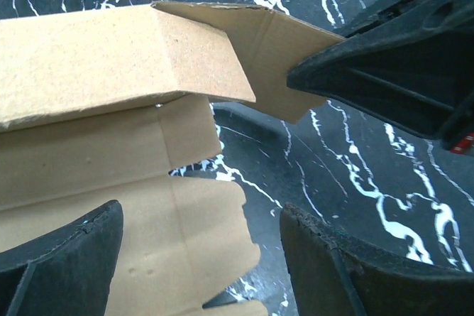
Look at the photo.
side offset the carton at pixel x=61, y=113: left by 1.9 inches
